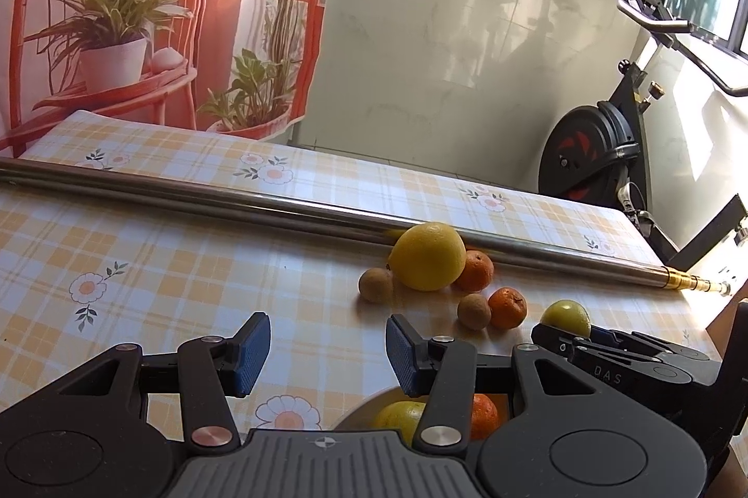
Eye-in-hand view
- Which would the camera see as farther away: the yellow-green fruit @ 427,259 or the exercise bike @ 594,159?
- Farther: the exercise bike
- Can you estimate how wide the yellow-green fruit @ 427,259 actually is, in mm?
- My estimate is 61 mm.
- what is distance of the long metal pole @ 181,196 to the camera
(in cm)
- Roughly 32.8 cm from the viewpoint.
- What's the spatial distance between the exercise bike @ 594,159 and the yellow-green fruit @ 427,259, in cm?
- My estimate is 112.3 cm.
